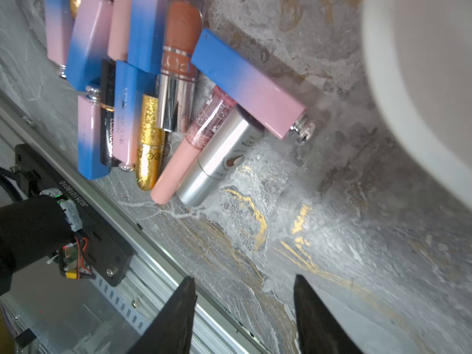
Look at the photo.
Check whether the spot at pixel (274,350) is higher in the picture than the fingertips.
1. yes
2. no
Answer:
2
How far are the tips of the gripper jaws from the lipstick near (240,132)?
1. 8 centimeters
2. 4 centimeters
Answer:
1
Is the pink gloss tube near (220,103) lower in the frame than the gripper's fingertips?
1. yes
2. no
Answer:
2
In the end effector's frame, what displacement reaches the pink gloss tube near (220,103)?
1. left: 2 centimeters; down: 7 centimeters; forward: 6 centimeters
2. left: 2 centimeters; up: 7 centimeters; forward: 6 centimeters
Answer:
2
